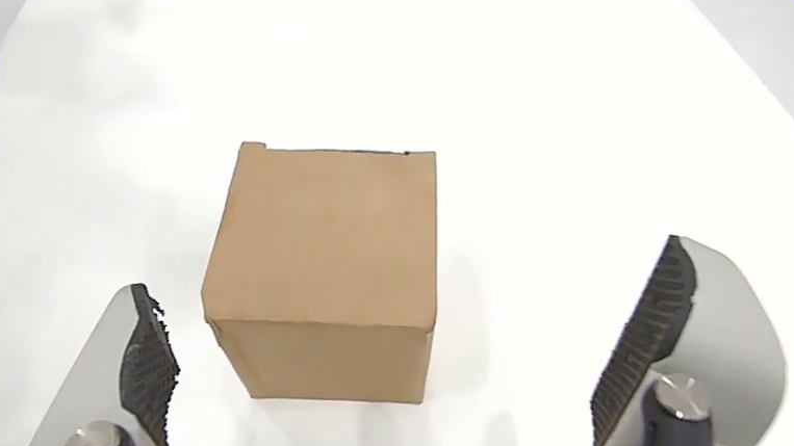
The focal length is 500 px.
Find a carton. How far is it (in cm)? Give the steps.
Position in the image: (327, 268)
Edges: (206, 267), (436, 279)
Span in the image = sqrt((436 - 206)^2 + (279 - 267)^2) = 230 px
Real span: about 7.9 cm
Depth = focal length * real span / span in the image = 500 * 7.9 / 230 = 17.2 cm
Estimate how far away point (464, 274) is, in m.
0.277
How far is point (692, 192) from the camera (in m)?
0.320
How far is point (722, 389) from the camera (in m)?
0.083
